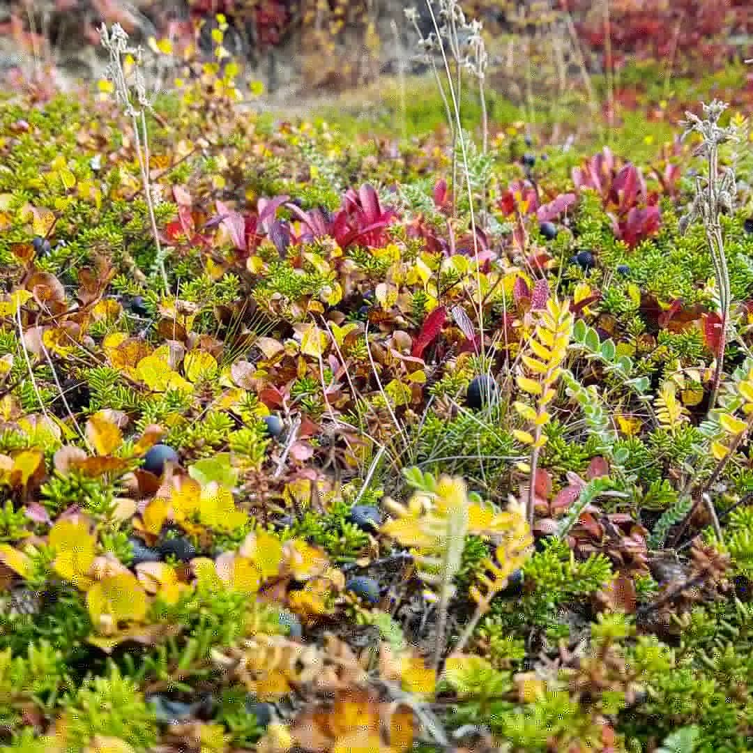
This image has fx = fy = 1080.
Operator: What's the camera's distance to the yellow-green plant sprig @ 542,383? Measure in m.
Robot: About 0.253 m.
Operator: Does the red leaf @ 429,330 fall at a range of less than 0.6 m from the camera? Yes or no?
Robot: Yes.
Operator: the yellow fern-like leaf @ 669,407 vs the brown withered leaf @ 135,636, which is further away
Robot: The yellow fern-like leaf.
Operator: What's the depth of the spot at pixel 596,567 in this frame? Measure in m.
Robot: About 0.248 m.
